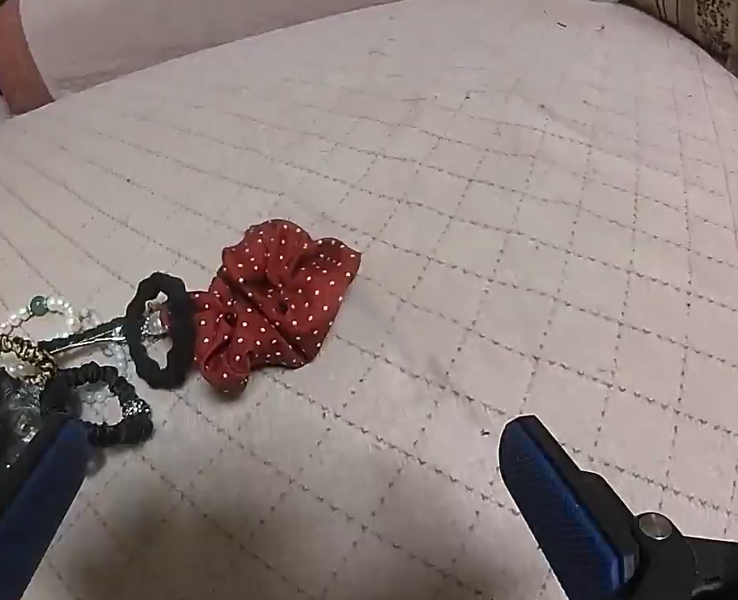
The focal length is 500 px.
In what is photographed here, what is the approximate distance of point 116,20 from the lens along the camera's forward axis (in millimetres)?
497

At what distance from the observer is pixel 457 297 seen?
0.24m

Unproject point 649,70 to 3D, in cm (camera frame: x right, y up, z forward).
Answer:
(26.7, 20.2, 37.0)

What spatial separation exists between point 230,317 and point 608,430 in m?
0.17

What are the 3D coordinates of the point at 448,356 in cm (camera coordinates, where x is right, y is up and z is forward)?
(3.6, -2.5, 21.9)

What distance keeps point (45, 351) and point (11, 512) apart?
0.18 meters

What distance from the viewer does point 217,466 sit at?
7.62 inches

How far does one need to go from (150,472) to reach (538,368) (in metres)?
0.17

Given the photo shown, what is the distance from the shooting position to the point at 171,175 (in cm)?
34.4

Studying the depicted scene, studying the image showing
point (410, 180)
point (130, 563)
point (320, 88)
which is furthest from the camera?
point (320, 88)

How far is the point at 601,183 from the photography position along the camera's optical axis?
278mm

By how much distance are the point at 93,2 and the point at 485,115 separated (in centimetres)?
51.0

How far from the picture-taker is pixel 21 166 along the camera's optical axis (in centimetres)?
39.8

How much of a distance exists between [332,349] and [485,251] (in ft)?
0.31

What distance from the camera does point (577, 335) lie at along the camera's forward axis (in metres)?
0.21

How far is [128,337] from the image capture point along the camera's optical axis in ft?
0.77

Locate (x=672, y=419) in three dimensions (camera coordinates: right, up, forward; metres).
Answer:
(0.131, -0.052, 0.180)

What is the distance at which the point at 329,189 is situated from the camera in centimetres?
30.8

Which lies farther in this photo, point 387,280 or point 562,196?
point 562,196

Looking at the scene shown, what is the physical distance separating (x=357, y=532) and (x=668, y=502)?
12.3 centimetres

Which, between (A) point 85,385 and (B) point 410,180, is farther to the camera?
(B) point 410,180

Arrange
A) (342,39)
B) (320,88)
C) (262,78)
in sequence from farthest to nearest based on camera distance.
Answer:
1. (342,39)
2. (262,78)
3. (320,88)

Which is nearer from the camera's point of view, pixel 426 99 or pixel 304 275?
pixel 304 275
